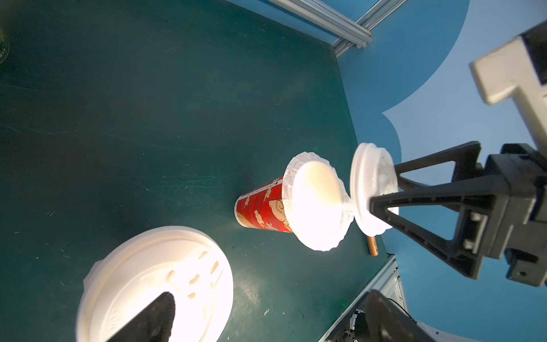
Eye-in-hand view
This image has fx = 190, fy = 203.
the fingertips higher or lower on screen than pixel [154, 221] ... lower
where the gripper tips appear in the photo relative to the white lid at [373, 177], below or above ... below
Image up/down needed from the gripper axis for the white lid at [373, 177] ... up
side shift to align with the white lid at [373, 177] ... 9.6 cm to the right
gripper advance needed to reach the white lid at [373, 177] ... 9.9 cm
